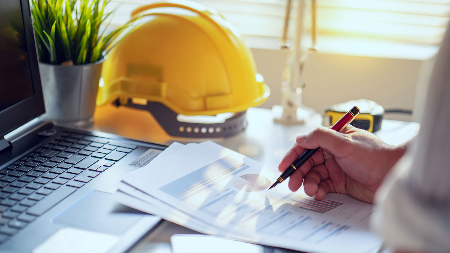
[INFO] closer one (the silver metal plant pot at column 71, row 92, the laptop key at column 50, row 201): the laptop key
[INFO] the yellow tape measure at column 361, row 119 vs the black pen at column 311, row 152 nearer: the black pen
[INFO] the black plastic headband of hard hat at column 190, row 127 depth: 765 millimeters
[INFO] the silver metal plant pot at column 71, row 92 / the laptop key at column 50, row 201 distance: 233 millimeters
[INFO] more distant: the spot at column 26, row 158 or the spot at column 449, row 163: the spot at column 26, row 158
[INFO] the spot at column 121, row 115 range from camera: 839 millimeters
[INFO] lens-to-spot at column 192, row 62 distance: 749 millimeters
